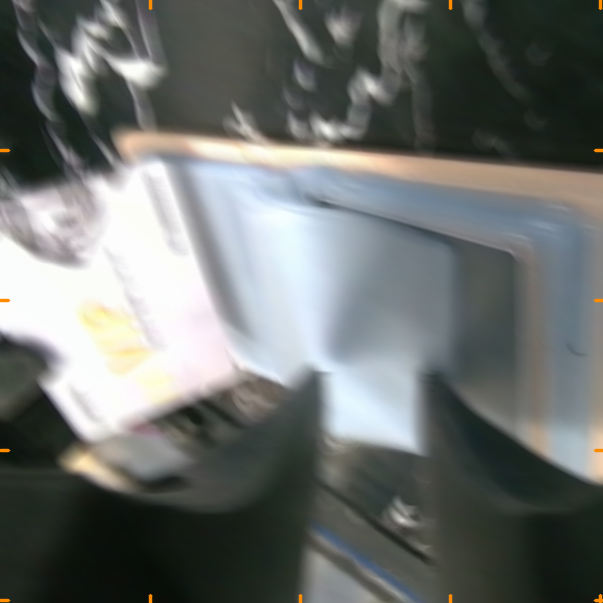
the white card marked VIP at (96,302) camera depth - 6 inches
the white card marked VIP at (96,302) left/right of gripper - left
